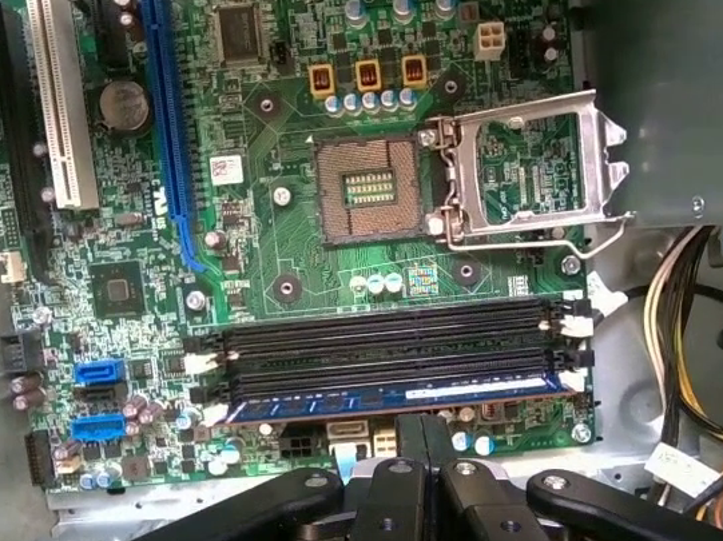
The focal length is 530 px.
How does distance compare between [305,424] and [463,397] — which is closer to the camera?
[463,397]

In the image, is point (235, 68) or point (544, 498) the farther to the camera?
point (235, 68)

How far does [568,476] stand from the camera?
0.112 m

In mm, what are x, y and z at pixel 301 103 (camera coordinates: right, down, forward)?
(-24, -68, 218)

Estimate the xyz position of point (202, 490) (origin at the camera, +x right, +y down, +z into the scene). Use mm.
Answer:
(-73, 101, 239)

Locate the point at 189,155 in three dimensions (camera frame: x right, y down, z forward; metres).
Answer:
(-0.071, -0.047, 0.221)

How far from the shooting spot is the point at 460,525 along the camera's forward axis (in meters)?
0.097

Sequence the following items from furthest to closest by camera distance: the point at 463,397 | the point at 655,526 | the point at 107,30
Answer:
the point at 107,30 → the point at 463,397 → the point at 655,526

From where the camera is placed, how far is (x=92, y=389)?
0.739 ft

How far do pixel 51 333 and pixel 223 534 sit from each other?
0.178m

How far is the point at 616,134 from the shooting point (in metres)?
0.185

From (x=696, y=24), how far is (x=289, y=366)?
0.180 m

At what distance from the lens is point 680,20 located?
15.0 cm

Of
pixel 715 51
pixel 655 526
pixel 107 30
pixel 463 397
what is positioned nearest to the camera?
pixel 655 526

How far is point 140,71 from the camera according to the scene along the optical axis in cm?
21.9

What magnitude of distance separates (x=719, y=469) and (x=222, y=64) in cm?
26.0

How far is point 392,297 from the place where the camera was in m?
0.220

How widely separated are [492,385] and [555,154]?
0.097m

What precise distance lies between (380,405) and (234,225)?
9.5 centimetres

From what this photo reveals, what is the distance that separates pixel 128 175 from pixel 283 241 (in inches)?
2.75

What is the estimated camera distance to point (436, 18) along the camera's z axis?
0.213 metres

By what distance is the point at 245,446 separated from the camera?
22.8 cm

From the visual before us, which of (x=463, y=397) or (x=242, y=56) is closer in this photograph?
(x=463, y=397)
